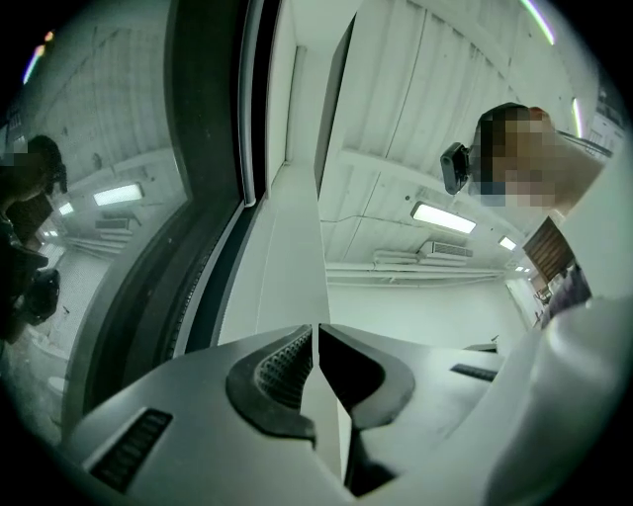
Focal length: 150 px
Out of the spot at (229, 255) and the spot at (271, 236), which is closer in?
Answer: the spot at (229, 255)
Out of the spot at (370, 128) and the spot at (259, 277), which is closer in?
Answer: the spot at (259, 277)
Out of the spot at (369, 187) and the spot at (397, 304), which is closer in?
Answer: the spot at (369, 187)
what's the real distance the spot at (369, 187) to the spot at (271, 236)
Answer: about 1575 millimetres
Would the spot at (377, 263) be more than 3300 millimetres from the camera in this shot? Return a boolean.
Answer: false
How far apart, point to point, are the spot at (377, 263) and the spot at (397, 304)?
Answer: about 991 millimetres
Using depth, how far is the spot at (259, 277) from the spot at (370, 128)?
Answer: about 1639 millimetres
